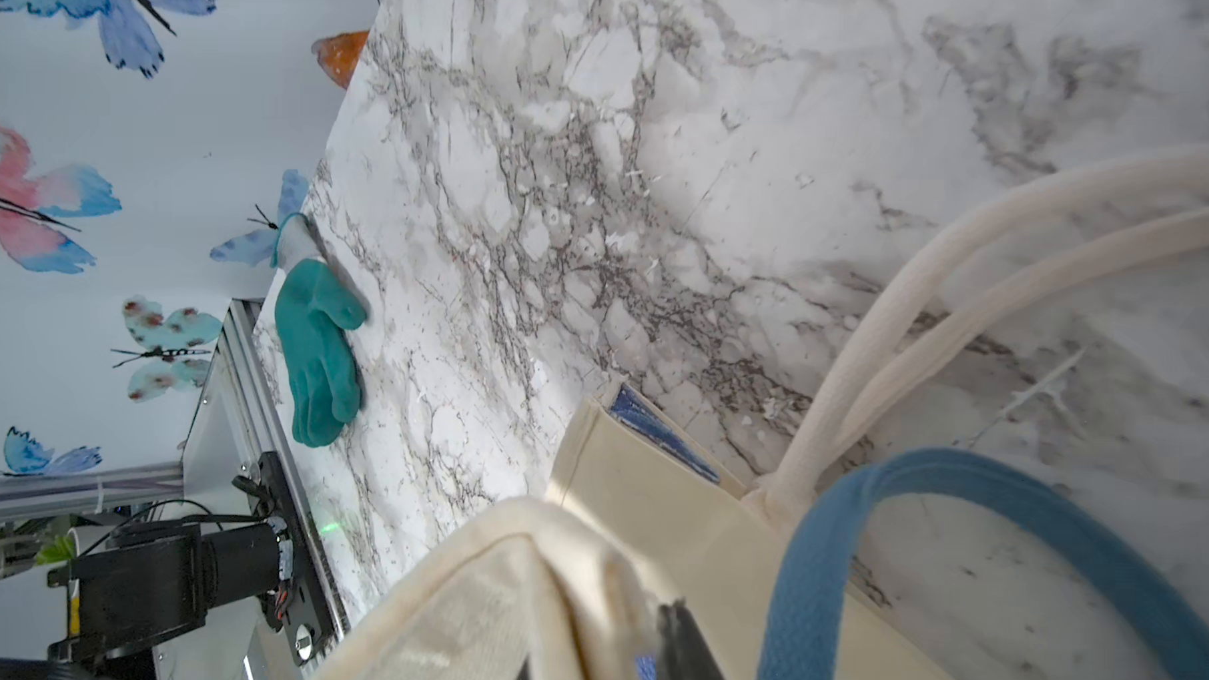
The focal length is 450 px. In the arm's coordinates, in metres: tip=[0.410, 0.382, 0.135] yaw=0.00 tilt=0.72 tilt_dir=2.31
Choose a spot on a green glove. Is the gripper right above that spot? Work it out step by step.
Green glove: at (319, 355)
Going straight down, the gripper lands at: (751, 518)
Error right in the image ≈ -0.380 m
Error up in the image ≈ 0.089 m
Image right, in the arm's axes = (cos(yaw), sin(yaw)) = (cos(0.00), sin(0.00)) = (1.000, 0.000)
Image up, in the arm's axes = (-sin(yaw), cos(yaw)) = (0.000, 1.000)
Move = error right · image right + error up · image up = -0.380 · (1.000, 0.000) + 0.089 · (0.000, 1.000) = (-0.380, 0.089) m
New position = tip + move = (0.410, 0.382) + (-0.380, 0.089) = (0.030, 0.471) m
Distance to move = √((-0.380)² + 0.089²) = 0.390 m
Lined up (within 0.02 m)? 0.390 ≥ 0.02, so no
